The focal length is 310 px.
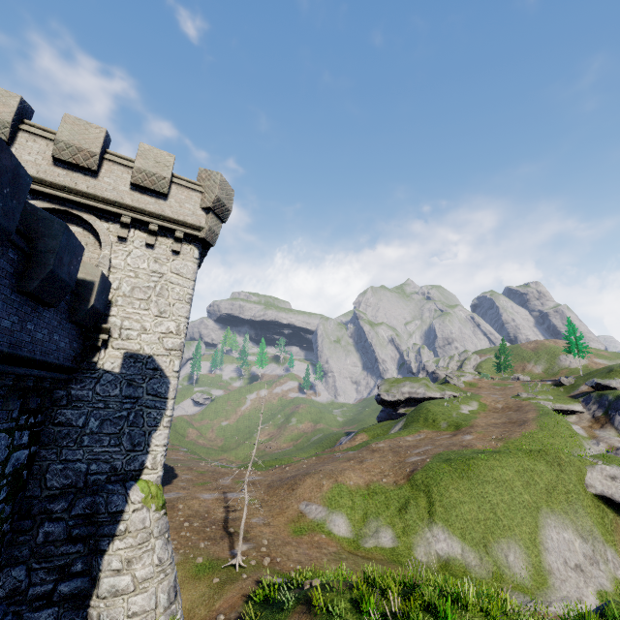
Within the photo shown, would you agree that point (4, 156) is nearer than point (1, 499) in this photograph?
Yes

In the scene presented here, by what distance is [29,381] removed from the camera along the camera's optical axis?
8.05 metres

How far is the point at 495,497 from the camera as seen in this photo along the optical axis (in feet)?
68.6

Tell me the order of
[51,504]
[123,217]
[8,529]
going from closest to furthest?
1. [8,529]
2. [51,504]
3. [123,217]

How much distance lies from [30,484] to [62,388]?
289cm

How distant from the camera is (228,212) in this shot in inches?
581

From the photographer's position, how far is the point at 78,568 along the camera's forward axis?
9.23 m

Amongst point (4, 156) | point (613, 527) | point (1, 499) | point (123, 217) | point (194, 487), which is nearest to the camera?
point (4, 156)

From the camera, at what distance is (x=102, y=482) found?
34.2 ft

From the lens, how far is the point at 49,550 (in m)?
9.17

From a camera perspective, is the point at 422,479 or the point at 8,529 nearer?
the point at 8,529

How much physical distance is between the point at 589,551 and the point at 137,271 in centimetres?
2930

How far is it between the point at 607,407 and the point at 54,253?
2150 inches

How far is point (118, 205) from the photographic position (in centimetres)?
1220

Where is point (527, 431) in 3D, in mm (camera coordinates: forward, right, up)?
(29797, 20904, -11686)

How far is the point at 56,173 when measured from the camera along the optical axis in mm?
11344

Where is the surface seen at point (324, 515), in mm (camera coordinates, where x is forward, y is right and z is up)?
(21672, 982, -14391)

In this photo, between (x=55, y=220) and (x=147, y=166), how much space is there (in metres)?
6.44

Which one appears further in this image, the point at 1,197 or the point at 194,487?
the point at 194,487

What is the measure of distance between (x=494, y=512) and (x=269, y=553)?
575 inches

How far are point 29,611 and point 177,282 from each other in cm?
1075

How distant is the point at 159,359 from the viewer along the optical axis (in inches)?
476

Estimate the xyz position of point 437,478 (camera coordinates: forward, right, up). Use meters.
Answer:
(22.88, 9.40, -12.40)
